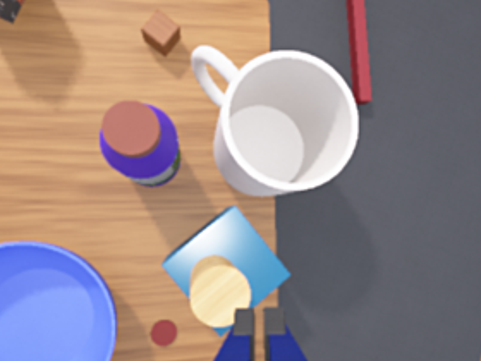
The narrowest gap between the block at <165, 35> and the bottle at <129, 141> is 6.4 centimeters.
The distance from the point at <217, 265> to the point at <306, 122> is 15.7 centimeters.
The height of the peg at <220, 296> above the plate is 5.6 centimeters.
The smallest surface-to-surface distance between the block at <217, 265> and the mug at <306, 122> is 1.6 centimeters.
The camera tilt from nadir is 10 degrees.
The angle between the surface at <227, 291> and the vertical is 90 degrees.
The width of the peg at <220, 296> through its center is 3.2 centimeters.
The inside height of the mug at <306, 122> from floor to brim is 9.6 centimeters.
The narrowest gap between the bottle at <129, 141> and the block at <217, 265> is 4.7 centimeters.
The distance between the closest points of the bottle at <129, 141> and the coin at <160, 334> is 10.9 centimeters.
